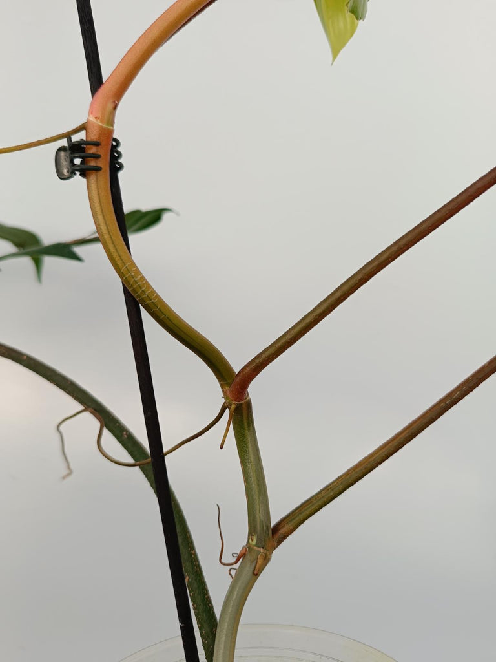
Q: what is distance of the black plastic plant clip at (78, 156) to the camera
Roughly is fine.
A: The camera's distance to the black plastic plant clip at (78, 156) comes out to 0.36 m.
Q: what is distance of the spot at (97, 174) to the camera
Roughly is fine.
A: The camera's distance to the spot at (97, 174) comes out to 0.36 m.
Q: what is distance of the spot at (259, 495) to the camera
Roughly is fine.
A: The camera's distance to the spot at (259, 495) comes out to 0.40 m.
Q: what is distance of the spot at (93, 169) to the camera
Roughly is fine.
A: The camera's distance to the spot at (93, 169) comes out to 0.36 m.
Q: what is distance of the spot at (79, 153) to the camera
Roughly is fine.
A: The camera's distance to the spot at (79, 153) comes out to 0.36 m.
